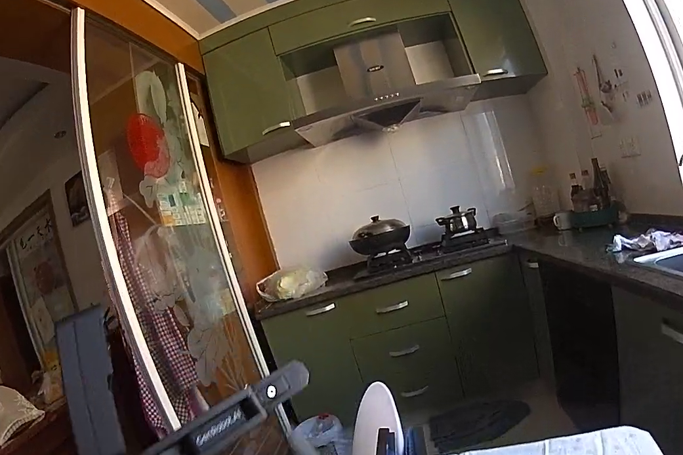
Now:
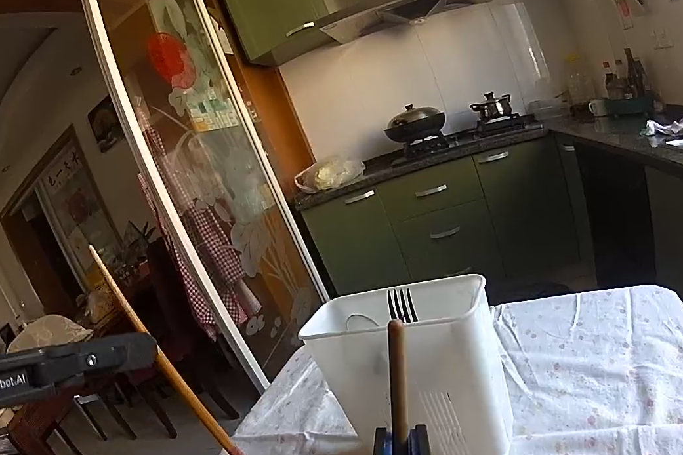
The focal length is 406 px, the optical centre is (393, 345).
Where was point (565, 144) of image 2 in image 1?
[529, 261]
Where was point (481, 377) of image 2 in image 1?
out of view
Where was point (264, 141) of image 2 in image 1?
[230, 242]
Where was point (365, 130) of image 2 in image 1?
[330, 239]
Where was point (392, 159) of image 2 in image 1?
[355, 272]
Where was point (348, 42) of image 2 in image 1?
[321, 145]
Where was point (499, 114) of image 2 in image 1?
[464, 228]
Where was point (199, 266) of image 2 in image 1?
[152, 369]
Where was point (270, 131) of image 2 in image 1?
[237, 233]
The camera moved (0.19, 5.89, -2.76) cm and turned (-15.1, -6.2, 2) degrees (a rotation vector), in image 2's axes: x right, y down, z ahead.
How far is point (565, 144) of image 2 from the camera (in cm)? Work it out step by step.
In image 1: (529, 261)
Lens distortion: too large to triangulate
Estimated depth ≈ 143.5 cm
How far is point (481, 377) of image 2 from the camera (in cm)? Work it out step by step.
In image 1: out of view, so can't triangulate
Estimated depth ≈ 27.8 cm
